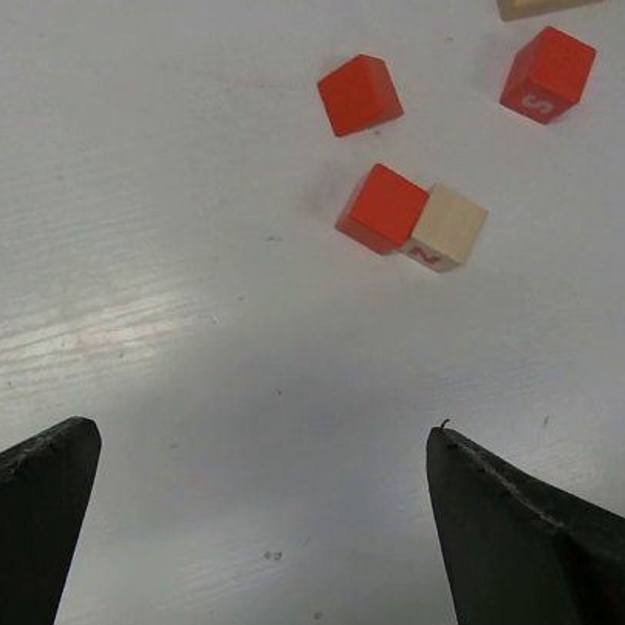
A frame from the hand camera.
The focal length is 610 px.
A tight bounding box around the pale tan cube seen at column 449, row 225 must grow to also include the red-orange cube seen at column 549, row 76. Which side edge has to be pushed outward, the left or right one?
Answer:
Right
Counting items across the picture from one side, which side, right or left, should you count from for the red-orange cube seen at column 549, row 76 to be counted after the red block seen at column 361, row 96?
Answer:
Left
